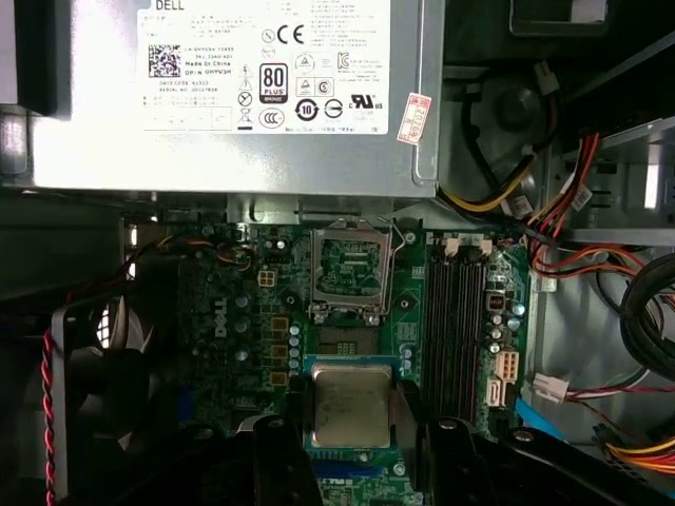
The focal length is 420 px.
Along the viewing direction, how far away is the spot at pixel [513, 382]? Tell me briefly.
26.9 centimeters or so.
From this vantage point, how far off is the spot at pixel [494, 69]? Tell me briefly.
Somewhere near 27.0 centimeters.
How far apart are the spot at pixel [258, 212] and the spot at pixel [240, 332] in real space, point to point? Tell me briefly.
Just about 8.2 centimeters.
